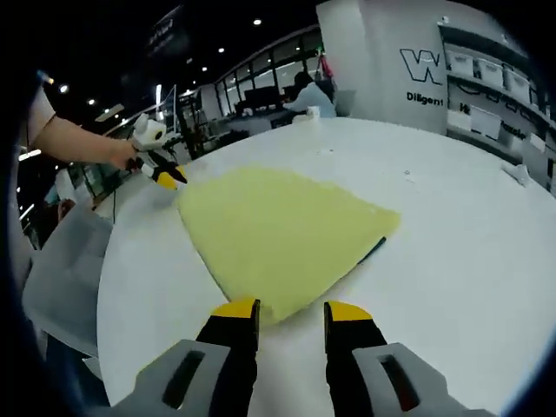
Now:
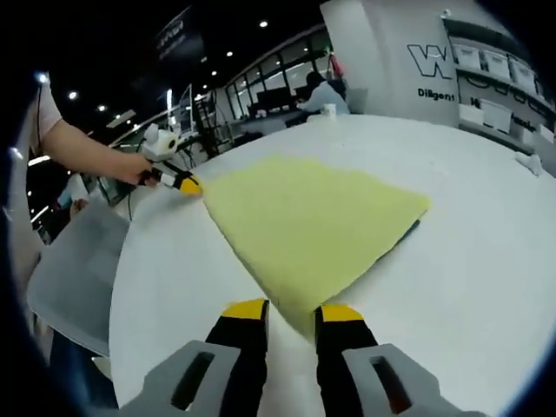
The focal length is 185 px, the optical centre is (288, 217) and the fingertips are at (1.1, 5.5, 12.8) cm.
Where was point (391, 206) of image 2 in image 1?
[356, 222]
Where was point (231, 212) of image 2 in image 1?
[204, 222]
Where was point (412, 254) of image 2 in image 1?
[373, 271]
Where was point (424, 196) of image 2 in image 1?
[394, 213]
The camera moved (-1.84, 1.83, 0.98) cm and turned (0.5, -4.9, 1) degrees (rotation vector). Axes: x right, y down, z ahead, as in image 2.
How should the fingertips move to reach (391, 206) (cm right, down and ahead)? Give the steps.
Match in image 1: (356, 222)
Lens distortion: too large to triangulate
Depth by eye ≈ 18.9 cm
Right of the camera ≈ 11.9 cm
Down from the camera ≈ -1.3 cm
Offset = (right, down, depth) - fingertips = (11.9, -1.3, 18.9) - (1.1, 5.5, 12.8) = (10.8, -6.8, 6.1) cm
Is that point where the fingertips would close? no
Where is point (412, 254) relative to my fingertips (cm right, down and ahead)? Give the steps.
Match in image 1: (373, 271)
Lens distortion: noticeable, but triangulation still works here
With the camera's turn undone = (373, 271) rotated by (-0.5, 4.9, -1) degrees = (394, 274)
Parallax in y = 274 - 254 = 20 px
Pixels from centre = 274 - 217 = 57 px
Depth = (focal length · move down - pixels from centre · move ahead) / parallax = (185 · 1.83 - 57 · 0.98) / 20 = (338.55 - 55.86) / 20 = 282.69 / 20 = 14.1 cm
Right of the camera ≈ 11.5 cm
Down from the camera ≈ 3.4 cm
Offset = (right, down, depth) - fingertips = (11.5, 3.4, 14.1) - (1.1, 5.5, 12.8) = (10.4, -2.1, 1.3) cm
Is that point where the fingertips would close? no
